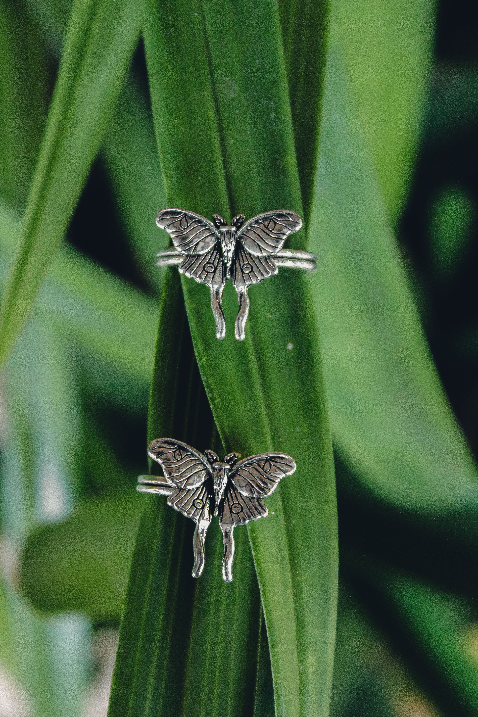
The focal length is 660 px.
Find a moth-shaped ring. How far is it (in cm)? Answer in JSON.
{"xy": [231, 253], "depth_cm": 8.9}
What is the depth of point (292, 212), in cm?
8.5
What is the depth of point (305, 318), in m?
0.086
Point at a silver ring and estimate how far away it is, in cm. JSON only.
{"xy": [278, 258], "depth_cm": 8.7}
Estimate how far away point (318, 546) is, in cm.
8.8
